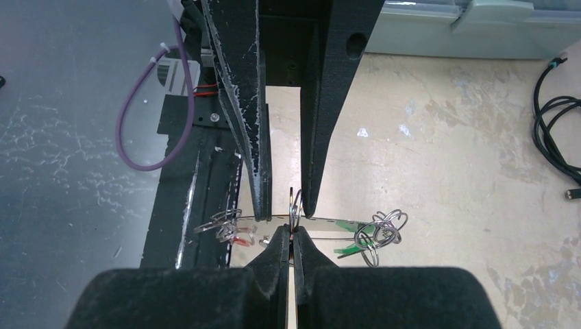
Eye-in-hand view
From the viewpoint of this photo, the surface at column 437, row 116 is 48.7 cm away.
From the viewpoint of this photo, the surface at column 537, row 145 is 48.2 cm away.
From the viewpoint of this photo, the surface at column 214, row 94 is 45.1 cm away.
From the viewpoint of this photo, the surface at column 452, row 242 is 42.6 cm away.
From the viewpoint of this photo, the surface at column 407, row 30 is 44.6 cm away.
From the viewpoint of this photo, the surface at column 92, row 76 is 45.1 cm away.
